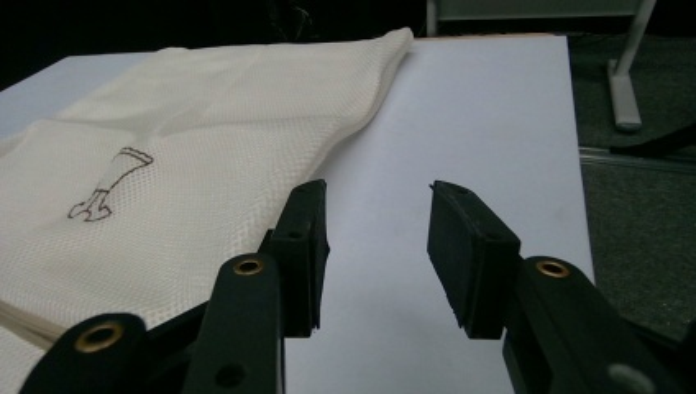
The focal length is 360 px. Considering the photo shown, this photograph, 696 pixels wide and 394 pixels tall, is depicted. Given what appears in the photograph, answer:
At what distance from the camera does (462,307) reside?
0.084 meters

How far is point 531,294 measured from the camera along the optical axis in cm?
6.6

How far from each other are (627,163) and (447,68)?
1060mm

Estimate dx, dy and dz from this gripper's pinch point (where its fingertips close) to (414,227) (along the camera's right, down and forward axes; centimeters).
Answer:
(3.3, 1.0, 10.7)

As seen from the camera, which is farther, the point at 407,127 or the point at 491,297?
the point at 407,127

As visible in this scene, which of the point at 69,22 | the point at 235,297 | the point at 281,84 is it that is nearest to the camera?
the point at 235,297

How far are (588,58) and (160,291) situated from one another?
1.918 m

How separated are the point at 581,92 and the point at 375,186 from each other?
151.2 centimetres

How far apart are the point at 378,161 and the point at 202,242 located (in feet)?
0.446

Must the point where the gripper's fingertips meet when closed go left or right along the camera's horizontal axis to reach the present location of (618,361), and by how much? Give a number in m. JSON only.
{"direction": "right", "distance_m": 0.029}

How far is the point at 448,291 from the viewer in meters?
0.094

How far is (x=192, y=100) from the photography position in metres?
0.386

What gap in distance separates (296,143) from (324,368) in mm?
143

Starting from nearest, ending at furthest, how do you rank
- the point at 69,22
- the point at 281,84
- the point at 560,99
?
the point at 560,99 → the point at 281,84 → the point at 69,22

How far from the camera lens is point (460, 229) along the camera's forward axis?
0.277ft

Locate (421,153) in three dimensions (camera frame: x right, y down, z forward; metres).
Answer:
(0.056, -0.033, 0.268)

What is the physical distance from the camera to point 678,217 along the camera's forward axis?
0.927m

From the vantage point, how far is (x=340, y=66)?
37.9 cm

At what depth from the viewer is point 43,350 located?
19.5 cm

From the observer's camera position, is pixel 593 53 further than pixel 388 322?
Yes

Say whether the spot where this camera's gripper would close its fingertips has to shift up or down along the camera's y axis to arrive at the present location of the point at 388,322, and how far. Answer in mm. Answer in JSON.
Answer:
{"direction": "down", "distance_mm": 54}

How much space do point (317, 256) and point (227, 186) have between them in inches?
7.79

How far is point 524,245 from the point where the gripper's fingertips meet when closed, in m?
0.125

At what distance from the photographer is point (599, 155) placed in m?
1.133

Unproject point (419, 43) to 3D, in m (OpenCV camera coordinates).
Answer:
(0.082, -0.174, 0.400)

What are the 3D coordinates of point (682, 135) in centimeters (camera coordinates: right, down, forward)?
(98.4, -18.4, 103.9)

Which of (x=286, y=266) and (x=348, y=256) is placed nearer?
(x=286, y=266)
